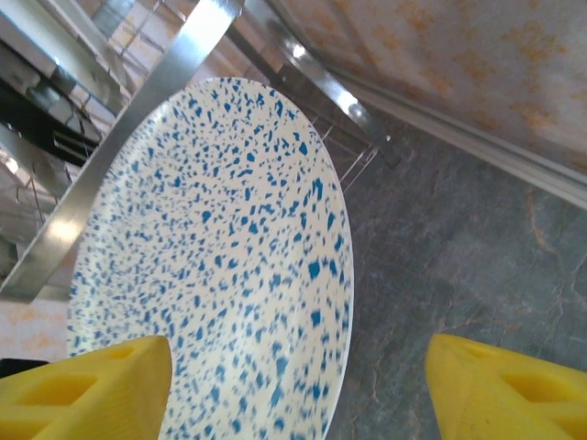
If the robot was trying to centre the dish rack seen at (53,242), did its aim overshoot to the right? -> yes
If the dish rack seen at (53,242) were knocked straight sideways toward the farther of the photo's left and right edges, which edge would it head for, left or right? -> right
